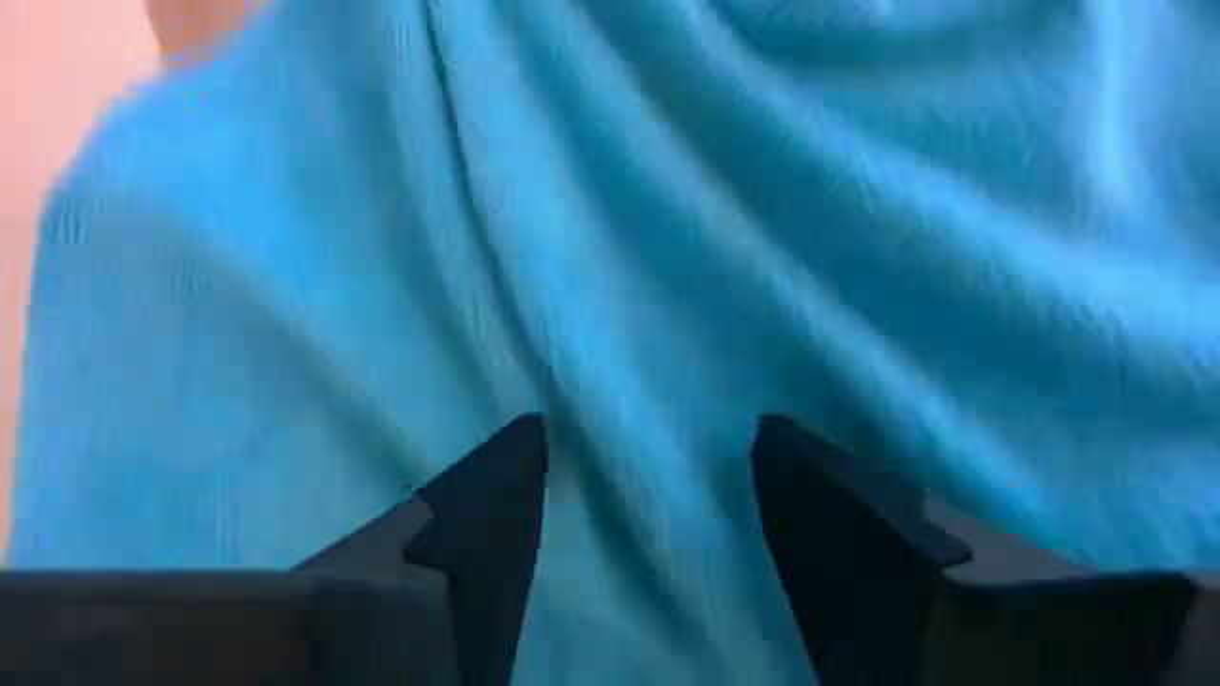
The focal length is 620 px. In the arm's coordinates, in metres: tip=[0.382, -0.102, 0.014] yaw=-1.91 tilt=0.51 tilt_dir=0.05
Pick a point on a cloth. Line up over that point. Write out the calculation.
Cloth: pixel (649, 382)
Spot straight below the gripper: (666, 446)
Error right in the picture ≈ -0.004 m
Error up in the picture ≈ 0.011 m
Picture right, in the arm's axes = (cos(yaw), sin(yaw)) = (cos(-1.91), sin(-1.91)) = (-0.333, -0.943)
Picture up, in the arm's axes = (-sin(yaw), cos(yaw)) = (0.943, -0.333)
Move = error right × picture right + error up × picture up = -0.004 × (-0.333, -0.943) + 0.011 × (0.943, -0.333) = (0.012, 0.000) m
Goal = tip + move = (0.382, -0.102) + (0.012, 0.000) = (0.394, -0.102) m
Distance to move = √(0.012² + 0.000²) = 0.012 m
Lined up already (within 0.02 m)? 0.012 < 0.02, so yes
